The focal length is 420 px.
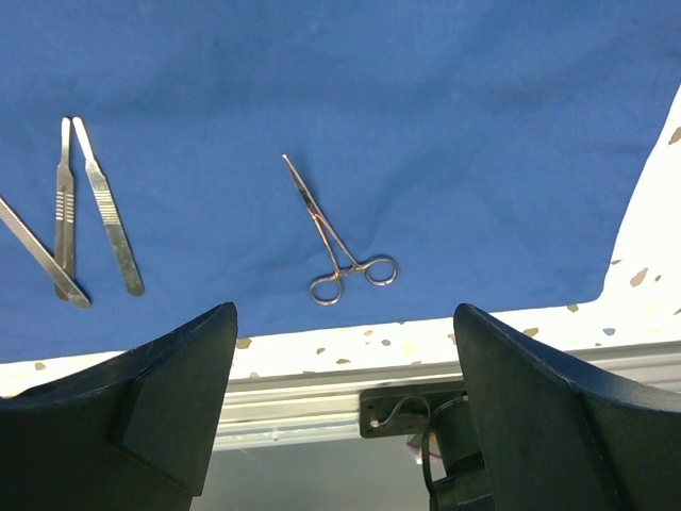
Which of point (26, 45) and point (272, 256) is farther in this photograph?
point (272, 256)

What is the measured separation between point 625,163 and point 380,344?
0.221 metres

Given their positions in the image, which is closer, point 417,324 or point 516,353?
point 516,353

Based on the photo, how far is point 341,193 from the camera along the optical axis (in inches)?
10.12

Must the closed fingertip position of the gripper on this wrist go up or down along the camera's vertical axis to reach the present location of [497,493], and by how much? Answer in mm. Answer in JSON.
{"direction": "down", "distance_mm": 41}

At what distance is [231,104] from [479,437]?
0.637 feet

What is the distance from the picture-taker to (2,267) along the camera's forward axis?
26.7 centimetres

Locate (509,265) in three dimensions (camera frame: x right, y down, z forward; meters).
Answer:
(0.117, 0.003, 0.306)

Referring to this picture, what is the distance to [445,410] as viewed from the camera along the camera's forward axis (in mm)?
390

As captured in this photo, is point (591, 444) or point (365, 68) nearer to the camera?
point (591, 444)

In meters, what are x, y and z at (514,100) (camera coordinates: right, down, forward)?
(0.093, -0.090, 0.233)

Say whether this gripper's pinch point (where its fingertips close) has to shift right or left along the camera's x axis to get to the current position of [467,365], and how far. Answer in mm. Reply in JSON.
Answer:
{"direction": "right", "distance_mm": 39}

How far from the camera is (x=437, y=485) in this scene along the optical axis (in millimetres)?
338

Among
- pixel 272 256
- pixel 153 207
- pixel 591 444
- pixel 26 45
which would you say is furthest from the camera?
pixel 272 256

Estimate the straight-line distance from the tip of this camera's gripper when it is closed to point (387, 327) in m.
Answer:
0.202

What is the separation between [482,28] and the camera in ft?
0.685

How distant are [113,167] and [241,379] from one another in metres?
0.210

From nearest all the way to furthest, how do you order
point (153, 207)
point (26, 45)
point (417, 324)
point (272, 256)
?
point (26, 45) → point (153, 207) → point (272, 256) → point (417, 324)

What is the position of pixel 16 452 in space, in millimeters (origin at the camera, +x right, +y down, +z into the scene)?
(-42, 24, 52)

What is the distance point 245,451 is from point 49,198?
313 millimetres

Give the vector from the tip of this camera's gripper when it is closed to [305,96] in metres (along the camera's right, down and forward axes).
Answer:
(-0.021, -0.106, 0.072)

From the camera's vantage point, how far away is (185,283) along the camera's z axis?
290 millimetres

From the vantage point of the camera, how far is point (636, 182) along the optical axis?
0.272 m

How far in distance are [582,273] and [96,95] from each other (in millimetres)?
335

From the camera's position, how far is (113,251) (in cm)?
26.8

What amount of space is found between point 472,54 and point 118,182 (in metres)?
0.209

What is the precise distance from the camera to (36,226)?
25.2cm
